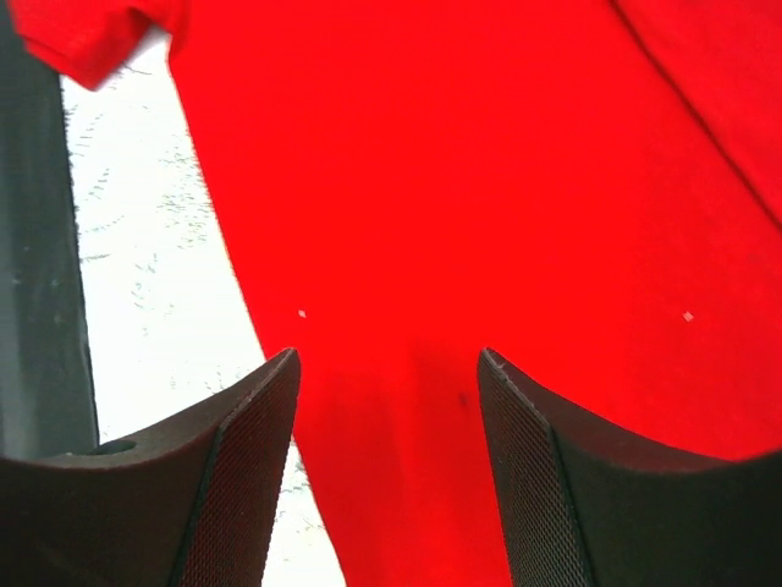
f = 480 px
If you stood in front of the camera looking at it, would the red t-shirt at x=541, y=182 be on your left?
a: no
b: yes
b: yes
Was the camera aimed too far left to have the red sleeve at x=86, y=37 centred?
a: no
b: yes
a: no
